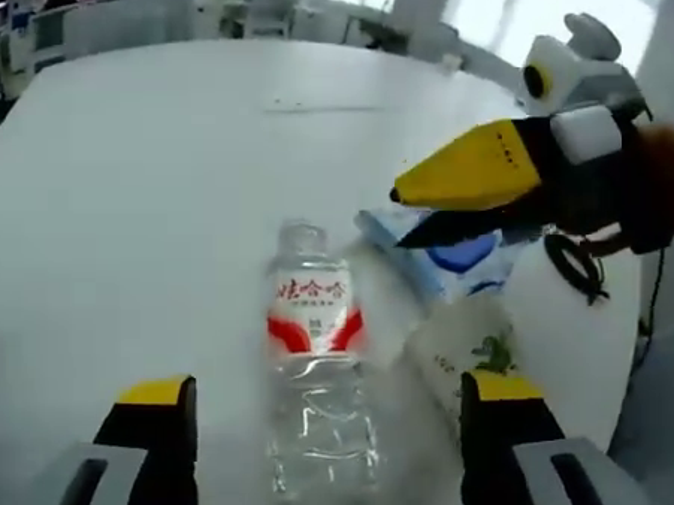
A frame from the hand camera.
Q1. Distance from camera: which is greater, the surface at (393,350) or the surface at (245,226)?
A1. surface at (245,226)

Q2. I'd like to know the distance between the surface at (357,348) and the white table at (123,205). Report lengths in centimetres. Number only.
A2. 23.0

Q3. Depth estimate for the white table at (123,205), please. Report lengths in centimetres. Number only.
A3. 22.7

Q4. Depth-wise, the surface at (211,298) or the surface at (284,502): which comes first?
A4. surface at (284,502)

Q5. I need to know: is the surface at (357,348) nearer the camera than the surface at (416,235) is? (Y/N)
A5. Y

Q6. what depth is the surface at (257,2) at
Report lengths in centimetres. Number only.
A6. 225.9

